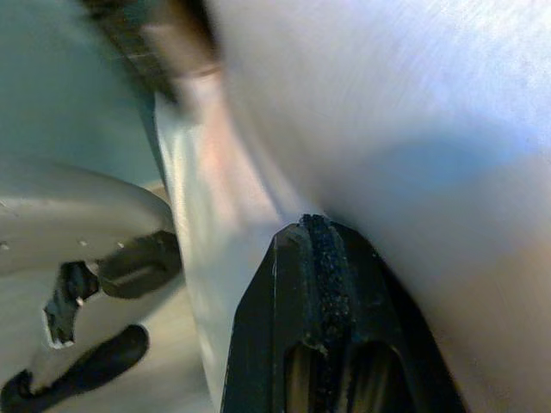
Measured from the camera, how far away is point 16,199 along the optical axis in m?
0.21

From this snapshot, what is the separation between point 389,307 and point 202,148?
0.381 feet

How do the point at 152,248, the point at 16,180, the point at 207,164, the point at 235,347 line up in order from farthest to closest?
1. the point at 152,248
2. the point at 16,180
3. the point at 207,164
4. the point at 235,347

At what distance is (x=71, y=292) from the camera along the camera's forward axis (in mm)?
287

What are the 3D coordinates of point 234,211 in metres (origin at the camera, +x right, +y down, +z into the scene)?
(-0.015, 0.003, 0.135)

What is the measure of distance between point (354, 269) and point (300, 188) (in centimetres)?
3.6

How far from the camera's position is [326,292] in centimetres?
6.5

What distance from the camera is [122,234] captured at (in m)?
0.27

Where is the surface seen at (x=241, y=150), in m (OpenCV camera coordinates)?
(-0.012, -0.020, 0.132)

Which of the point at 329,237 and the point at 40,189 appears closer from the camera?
the point at 329,237

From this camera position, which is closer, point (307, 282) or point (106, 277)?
point (307, 282)

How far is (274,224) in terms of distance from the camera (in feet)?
0.37

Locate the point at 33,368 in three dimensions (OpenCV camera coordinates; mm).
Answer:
(-262, 180, 382)

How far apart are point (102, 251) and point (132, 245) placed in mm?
22

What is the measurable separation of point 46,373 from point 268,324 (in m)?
0.44

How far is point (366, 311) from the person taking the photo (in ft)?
0.20

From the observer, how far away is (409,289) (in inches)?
2.74

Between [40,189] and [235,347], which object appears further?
[40,189]

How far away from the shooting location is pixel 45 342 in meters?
0.33

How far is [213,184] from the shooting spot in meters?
0.15

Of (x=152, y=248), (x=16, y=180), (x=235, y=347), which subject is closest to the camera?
(x=235, y=347)

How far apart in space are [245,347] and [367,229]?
1.41 inches

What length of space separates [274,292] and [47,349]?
366 mm
